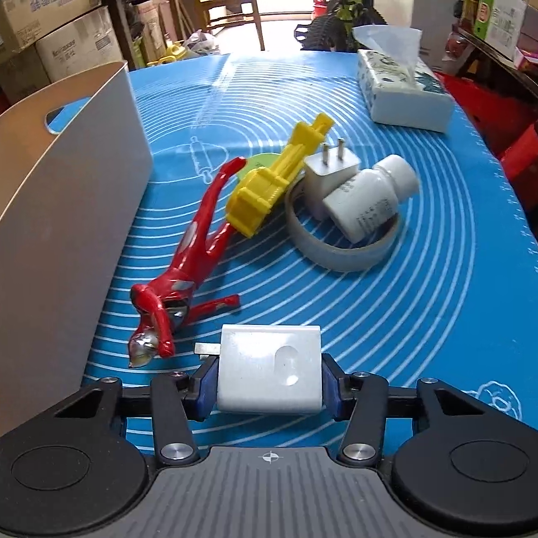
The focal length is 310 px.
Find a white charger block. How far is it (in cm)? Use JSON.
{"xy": [270, 368], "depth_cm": 12.5}
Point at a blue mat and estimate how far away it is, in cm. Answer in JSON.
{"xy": [458, 290], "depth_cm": 18.8}
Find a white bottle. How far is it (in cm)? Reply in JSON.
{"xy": [371, 195], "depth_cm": 17.9}
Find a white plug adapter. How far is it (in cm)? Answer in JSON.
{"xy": [328, 178], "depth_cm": 19.0}
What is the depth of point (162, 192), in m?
0.258
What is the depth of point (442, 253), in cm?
20.3
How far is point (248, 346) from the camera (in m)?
0.129
